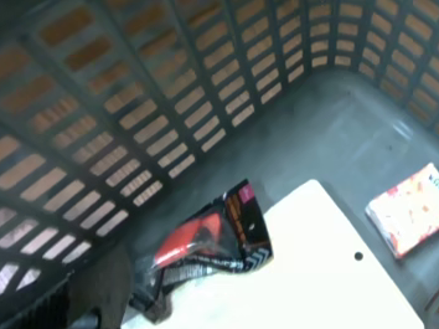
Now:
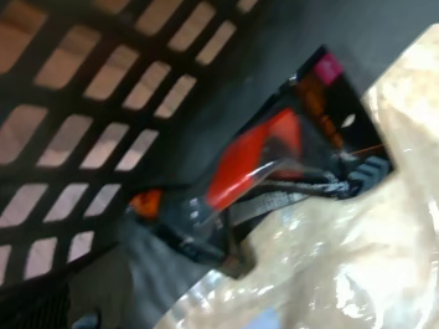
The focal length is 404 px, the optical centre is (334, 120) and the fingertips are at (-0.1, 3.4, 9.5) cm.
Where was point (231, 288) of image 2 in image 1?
out of view
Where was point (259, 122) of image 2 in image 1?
[197, 218]
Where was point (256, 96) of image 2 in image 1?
[197, 202]
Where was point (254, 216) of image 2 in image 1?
[178, 280]
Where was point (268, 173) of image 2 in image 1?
[195, 249]
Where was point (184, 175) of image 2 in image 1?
[134, 247]
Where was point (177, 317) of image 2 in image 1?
out of view
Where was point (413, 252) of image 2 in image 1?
[271, 312]
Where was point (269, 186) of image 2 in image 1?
[193, 260]
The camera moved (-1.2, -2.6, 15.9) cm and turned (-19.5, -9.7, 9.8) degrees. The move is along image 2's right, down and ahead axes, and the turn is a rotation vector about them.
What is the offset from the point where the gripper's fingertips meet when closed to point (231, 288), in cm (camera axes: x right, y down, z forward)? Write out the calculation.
Match in image 1: out of view, so can't triangulate
Depth by eye ≈ 21.8 cm
Right of the camera = (x - centre x) × depth / focal length = (231 - 334) × 21.8 / 404 = -5.6 cm
Down from the camera = (y - centre y) × depth / focal length = (288 - 120) × 21.8 / 404 = 9.1 cm
Offset = (right, down, depth) - fingertips = (-5.6, 9.1, 21.8) - (-0.1, 3.4, 9.5) = (-5.5, 5.7, 12.3) cm
If I closed now, would that point be between the fingertips? no
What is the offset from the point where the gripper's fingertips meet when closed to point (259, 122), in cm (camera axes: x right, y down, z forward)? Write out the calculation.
Match in image 1: (197, 218)
Lens distortion: small
With the camera's turn undone = (197, 218) rotated by (19.5, 9.7, -9.8) degrees = (279, 93)
Disparity in y = 93 - 122 = -29 px
Pixels from centre = 93 - 120 = -27 px
Depth = (focal length × move down - pixels from centre × move ahead) / disparity = (404 × (-2.6) - (-27) × 15.9) / (-29) = (-1050.4 - (-429.3)) / (-29) = -621.1 / (-29) = 21.4 cm
Right of the camera = (x - centre x) × depth / focal length = (259 - 334) × 21.4 / 404 = -4.0 cm
Down from the camera = (y - centre y) × depth / focal length = (122 - 120) × 21.4 / 404 = 0.1 cm
Offset = (right, down, depth) - fingertips = (-4.0, 0.1, 21.4) - (-0.1, 3.4, 9.5) = (-3.9, -3.3, 11.9) cm
If I closed now, would that point be between the fingertips? no
